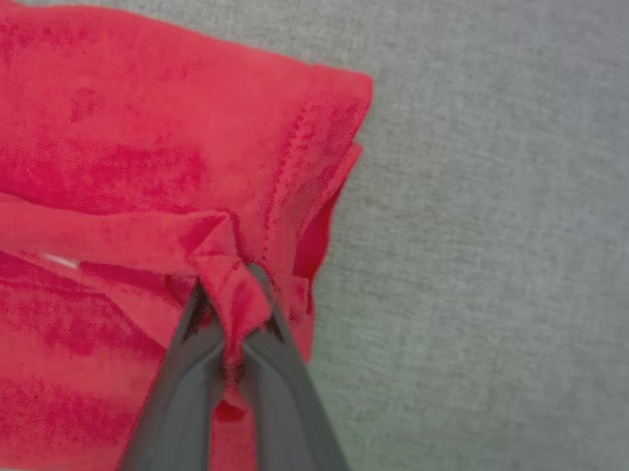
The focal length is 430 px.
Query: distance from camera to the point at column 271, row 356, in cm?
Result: 7.6 cm
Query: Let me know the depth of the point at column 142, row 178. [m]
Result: 0.114 m
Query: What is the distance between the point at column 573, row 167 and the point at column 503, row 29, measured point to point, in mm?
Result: 50 mm
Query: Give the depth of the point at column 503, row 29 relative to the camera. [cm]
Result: 15.4 cm
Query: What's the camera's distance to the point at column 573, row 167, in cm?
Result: 15.4 cm
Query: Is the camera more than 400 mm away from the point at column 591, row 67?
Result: No
